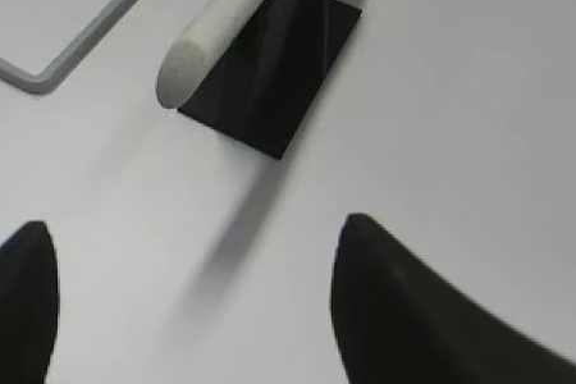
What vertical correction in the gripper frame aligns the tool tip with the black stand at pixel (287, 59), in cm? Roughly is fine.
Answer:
down: 6 centimeters
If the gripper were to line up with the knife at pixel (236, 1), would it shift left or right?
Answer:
right
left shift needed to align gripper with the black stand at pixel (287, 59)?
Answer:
no
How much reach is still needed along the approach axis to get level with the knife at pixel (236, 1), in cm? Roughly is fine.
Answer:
around 18 centimeters
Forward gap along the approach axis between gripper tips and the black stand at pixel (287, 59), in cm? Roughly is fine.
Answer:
around 32 centimeters
